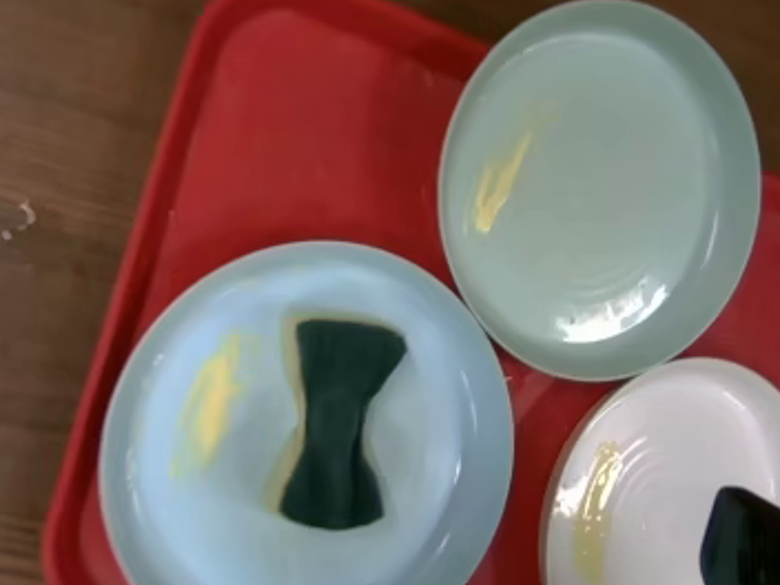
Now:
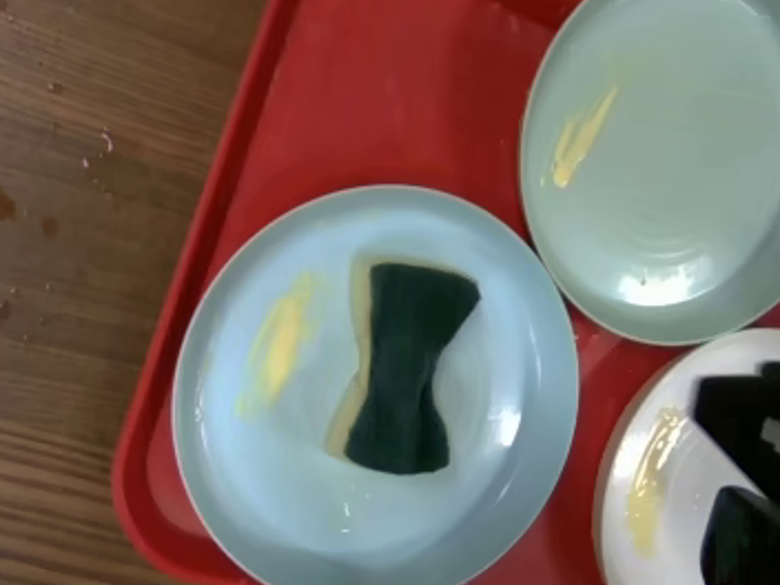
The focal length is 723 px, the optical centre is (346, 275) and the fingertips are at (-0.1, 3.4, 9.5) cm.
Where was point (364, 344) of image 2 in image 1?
[298, 400]
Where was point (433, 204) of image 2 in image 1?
[356, 258]
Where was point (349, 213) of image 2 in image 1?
[273, 271]
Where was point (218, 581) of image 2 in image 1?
out of view
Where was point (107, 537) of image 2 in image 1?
out of view
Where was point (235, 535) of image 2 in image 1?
out of view
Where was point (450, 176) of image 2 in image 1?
[373, 228]
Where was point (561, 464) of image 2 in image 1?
[501, 507]
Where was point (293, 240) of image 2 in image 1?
[218, 301]
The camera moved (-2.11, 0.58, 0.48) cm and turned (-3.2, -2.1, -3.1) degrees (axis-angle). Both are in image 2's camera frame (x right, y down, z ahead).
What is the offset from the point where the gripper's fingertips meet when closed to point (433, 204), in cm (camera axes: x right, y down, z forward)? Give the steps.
In image 1: (356, 258)
Lens distortion: small
With the camera's turn undone = (356, 258) rotated by (3.2, 2.1, 3.1) degrees = (385, 219)
Disparity in x = 385 − 433 = -48 px
Pixels from centre = 385 − 346 = 39 px
Depth = (focal length × move right − pixels from centre × move ahead) / disparity = (723 × (-2.11) − 39 × 0.48) / (-48) = (-1525.53 − 18.72) / (-48) = -1544.25 / (-48) = 32.2 cm
Right of the camera = (x − centre x) × depth / focal length = (433 − 346) × 32.2 / 723 = 3.9 cm
Down from the camera = (y − centre y) × depth / focal length = (204 − 275) × 32.2 / 723 = -3.2 cm
Offset = (right, down, depth) − fingertips = (3.9, -3.2, 32.2) − (-0.1, 3.4, 9.5) = (4.0, -6.6, 22.7) cm
Would the fingertips close on that exact spot? no
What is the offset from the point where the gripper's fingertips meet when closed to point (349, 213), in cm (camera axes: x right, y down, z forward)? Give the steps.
In image 1: (273, 271)
Lens distortion: small
With the camera's turn undone = (273, 271) rotated by (3.2, 2.1, 3.1) degrees = (301, 227)
Disparity in x = 301 − 349 = -48 px
Pixels from centre = 301 − 346 = -45 px
Depth = (focal length × move right − pixels from centre × move ahead) / disparity = (723 × (-2.11) − (-45) × 0.48) / (-48) = (-1525.53 − (-21.6)) / (-48) = -1503.93 / (-48) = 31.3 cm
Right of the camera = (x − centre x) × depth / focal length = (349 − 346) × 31.3 / 723 = 0.1 cm
Down from the camera = (y − centre y) × depth / focal length = (213 − 275) × 31.3 / 723 = -2.7 cm
Offset = (right, down, depth) − fingertips = (0.1, -2.7, 31.3) − (-0.1, 3.4, 9.5) = (0.2, -6.1, 21.8) cm
Would the fingertips close on that exact spot? no
